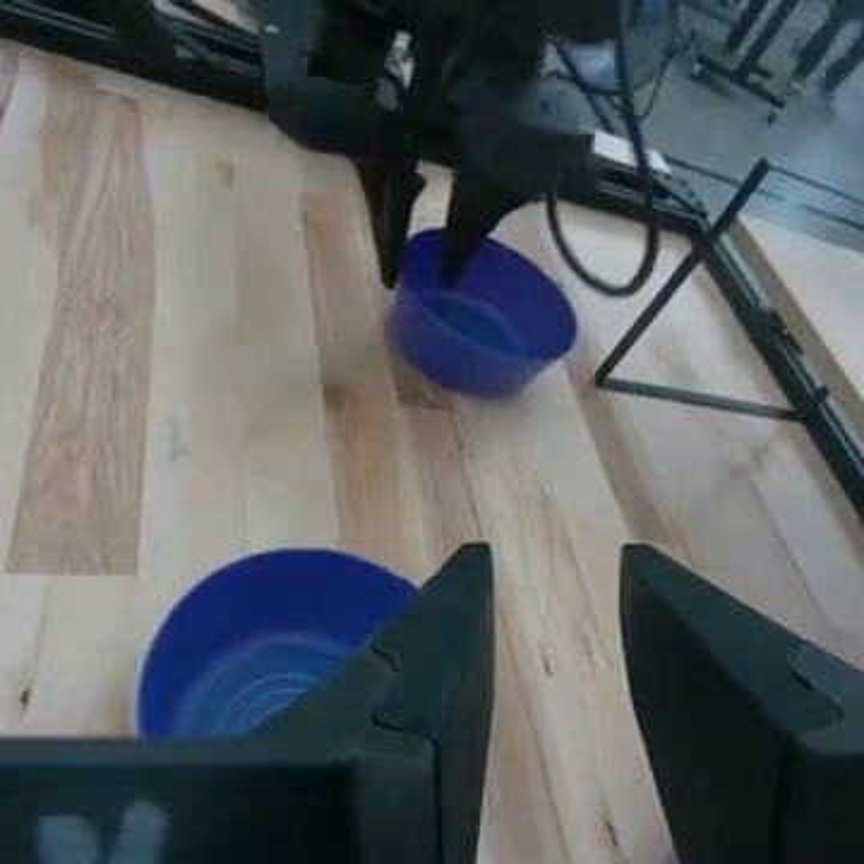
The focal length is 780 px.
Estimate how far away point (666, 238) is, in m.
0.736
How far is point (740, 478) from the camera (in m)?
0.532
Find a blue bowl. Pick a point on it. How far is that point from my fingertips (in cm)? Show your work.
Where the fingertips would meet: pixel (559, 568), depth ≈ 10.9 cm
Blue bowl: pixel (274, 620), depth ≈ 30.2 cm
Ahead = object depth − fingertip depth = 30.2 − 10.9 = 19.3 cm
Right of the fingertips ≈ -9.2 cm
Down from the fingertips ≈ 5.3 cm
Distance = √(ahead² + right² + down²) = √(19.3² + (-9.2)² + 5.3²) = 22.0 cm
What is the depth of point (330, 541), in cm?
35.5
